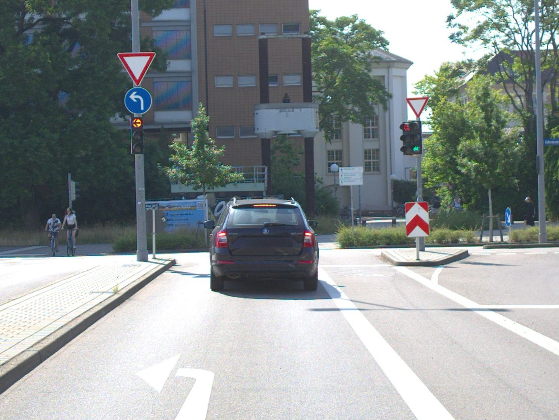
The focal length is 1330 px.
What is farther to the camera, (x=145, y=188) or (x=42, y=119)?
(x=145, y=188)

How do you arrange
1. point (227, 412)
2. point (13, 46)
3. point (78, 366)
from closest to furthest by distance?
point (227, 412) → point (78, 366) → point (13, 46)

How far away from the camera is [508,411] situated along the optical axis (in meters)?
9.38

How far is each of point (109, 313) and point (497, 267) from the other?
503 inches

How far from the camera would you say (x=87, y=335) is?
46.4ft

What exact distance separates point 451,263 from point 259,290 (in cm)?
907

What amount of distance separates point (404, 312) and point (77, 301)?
4281mm

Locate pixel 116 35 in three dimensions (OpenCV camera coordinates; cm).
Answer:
(-864, -914, 7040)

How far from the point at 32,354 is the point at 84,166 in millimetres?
57530

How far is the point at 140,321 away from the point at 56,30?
62.8 meters

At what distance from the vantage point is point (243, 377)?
1115 cm

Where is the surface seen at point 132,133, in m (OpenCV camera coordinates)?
(-8.74, -4.55, 79.27)

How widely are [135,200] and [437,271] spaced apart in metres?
49.6

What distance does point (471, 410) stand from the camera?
9404 mm

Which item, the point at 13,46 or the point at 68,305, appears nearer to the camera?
the point at 68,305

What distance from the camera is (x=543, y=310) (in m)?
17.8

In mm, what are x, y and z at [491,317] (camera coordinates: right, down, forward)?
(2647, 1338, 16617)

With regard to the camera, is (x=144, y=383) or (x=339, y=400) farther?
(x=144, y=383)

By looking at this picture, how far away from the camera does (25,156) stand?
2615 inches

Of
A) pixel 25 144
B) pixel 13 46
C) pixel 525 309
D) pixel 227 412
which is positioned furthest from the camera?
pixel 13 46

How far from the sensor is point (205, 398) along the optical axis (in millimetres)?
10034

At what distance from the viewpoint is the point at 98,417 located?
9.10m

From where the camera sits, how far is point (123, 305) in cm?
1773
